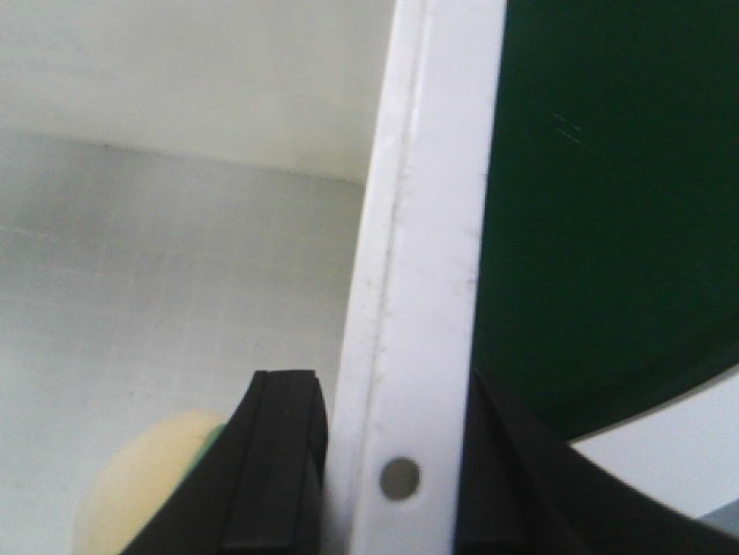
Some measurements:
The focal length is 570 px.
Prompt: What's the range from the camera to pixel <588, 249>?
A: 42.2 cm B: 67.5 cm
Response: A

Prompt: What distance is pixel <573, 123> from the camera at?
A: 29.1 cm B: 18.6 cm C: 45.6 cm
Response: C

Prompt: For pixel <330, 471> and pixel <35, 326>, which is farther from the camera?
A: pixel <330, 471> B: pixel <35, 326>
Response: B

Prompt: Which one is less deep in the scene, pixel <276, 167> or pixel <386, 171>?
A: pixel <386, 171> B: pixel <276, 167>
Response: A

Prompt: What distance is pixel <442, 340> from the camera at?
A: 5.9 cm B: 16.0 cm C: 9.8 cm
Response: C

